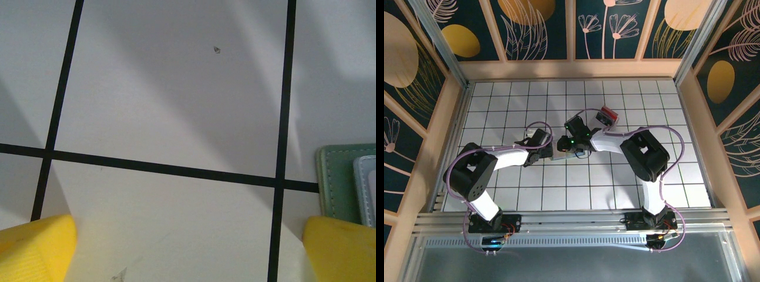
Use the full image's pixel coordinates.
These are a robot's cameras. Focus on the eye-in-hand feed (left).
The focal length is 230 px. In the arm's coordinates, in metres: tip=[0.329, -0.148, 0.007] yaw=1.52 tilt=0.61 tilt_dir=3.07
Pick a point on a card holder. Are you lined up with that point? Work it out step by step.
Card holder: at (337, 176)
Spot straight below the gripper: (190, 225)
Offset right in the image: about 0.062 m
Offset up in the image: about 0.020 m
Image right, in the arm's axes = (cos(yaw), sin(yaw)) = (cos(1.52), sin(1.52)) = (0.051, 0.999)
Image up, in the arm's axes = (-sin(yaw), cos(yaw)) = (-0.999, 0.051)
Move = offset right * image right + offset up * image up = 0.062 * (0.051, 0.999) + 0.020 * (-0.999, 0.051) = (-0.017, 0.063) m
New position = tip + move = (0.329, -0.148) + (-0.017, 0.063) = (0.312, -0.085) m
Distance to move = sqrt((-0.017)^2 + 0.063^2) = 0.065 m
Lined up (within 0.02 m)? 0.065 >= 0.02, so no
